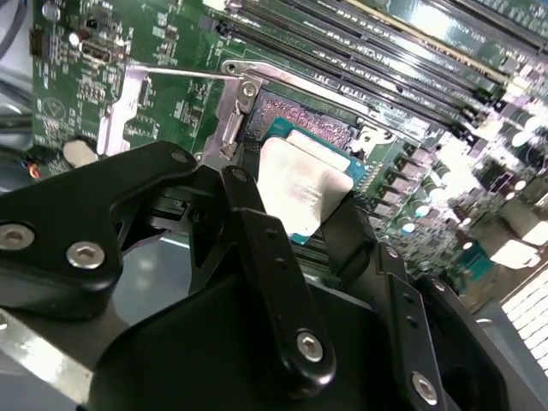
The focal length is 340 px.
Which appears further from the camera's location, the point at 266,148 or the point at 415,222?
the point at 415,222

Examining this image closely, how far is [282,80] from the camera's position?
0.175m

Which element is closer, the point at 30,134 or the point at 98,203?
the point at 98,203

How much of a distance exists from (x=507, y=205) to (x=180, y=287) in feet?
0.699

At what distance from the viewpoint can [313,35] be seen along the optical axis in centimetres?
16.2

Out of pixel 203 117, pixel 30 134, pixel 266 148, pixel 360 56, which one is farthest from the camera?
pixel 30 134

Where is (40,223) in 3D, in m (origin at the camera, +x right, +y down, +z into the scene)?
(-0.043, 0.004, 0.062)

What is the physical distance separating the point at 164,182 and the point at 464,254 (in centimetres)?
22.8

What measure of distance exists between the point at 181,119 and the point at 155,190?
0.109 m

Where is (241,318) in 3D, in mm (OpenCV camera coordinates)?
(-6, 23, 69)

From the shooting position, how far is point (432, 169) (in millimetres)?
205

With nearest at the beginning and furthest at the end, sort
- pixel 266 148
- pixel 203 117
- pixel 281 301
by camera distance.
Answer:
pixel 281 301, pixel 266 148, pixel 203 117

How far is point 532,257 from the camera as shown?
0.204m

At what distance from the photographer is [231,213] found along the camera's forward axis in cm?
9.2

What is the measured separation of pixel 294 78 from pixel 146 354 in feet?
0.501

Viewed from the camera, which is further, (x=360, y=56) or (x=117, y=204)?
(x=360, y=56)

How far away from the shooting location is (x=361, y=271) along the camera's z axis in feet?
0.383

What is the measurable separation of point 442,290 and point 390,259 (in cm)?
1.8

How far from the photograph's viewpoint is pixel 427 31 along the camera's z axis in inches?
6.31

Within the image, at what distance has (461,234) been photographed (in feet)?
0.751

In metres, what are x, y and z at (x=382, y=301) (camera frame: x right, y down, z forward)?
(0.029, 0.026, 0.091)

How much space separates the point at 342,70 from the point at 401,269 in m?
0.108

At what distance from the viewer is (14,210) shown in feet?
0.203
